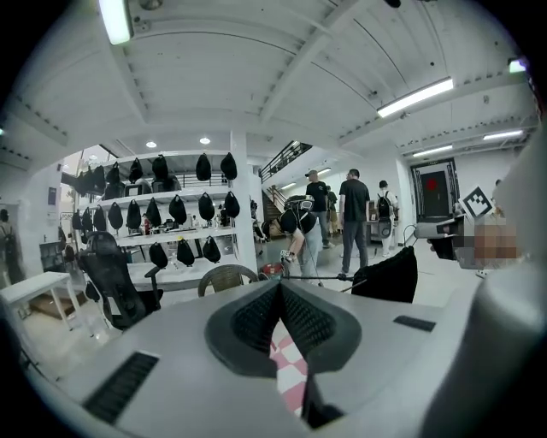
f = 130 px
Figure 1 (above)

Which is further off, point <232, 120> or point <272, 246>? Point <272, 246>.
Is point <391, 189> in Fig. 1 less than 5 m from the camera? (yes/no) Yes.
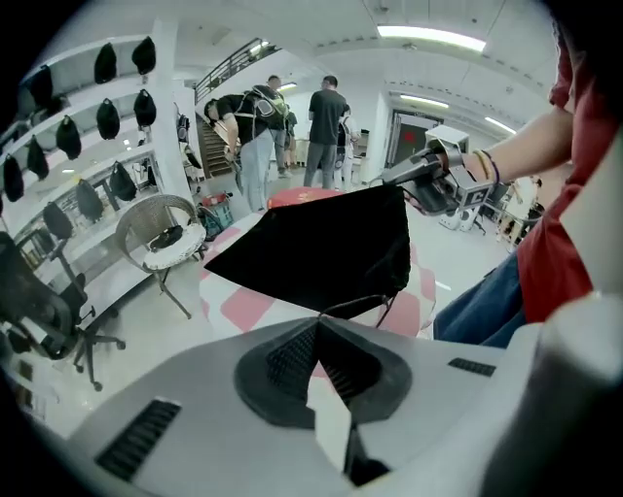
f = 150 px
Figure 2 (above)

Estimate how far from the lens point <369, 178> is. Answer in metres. 3.65 m.
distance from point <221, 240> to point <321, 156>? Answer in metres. 1.93 m.
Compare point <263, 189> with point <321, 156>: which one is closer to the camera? Point <263, 189>.
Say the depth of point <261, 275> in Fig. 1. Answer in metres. 1.68 m.
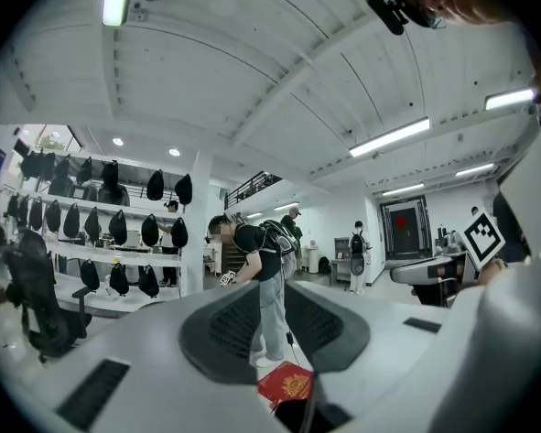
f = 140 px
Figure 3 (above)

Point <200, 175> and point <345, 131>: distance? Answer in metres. 2.28 m.
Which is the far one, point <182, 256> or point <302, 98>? Point <302, 98>.
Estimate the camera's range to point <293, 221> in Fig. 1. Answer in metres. 1.54 m.
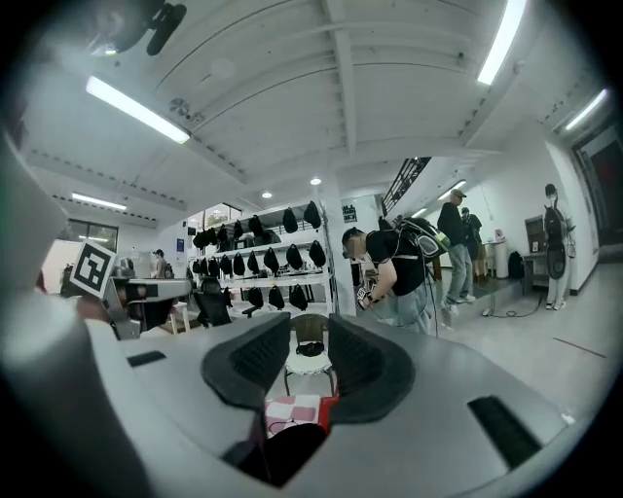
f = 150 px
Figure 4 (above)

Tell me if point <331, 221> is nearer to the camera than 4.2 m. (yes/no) Yes.
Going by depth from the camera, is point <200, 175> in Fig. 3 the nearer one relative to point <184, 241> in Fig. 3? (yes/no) No.
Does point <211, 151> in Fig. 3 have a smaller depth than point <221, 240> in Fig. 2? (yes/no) No.
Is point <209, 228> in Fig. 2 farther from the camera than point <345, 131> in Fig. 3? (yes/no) No.
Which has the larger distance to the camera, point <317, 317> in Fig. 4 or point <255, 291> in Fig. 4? Point <255, 291> in Fig. 4.
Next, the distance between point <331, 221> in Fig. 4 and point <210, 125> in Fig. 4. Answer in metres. 1.96 m.
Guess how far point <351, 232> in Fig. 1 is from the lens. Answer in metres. 1.84 m.
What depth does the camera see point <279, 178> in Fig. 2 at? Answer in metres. 2.54 m.
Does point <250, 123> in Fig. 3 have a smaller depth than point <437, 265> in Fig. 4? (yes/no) Yes.
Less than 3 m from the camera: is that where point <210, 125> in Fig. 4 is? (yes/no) Yes.
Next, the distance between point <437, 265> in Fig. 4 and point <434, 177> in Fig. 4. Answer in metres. 2.19 m.
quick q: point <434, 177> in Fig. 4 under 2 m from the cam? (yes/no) No.
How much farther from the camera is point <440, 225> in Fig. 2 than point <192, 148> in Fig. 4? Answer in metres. 0.64 m.
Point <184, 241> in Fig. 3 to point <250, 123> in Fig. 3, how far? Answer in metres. 1.62 m.
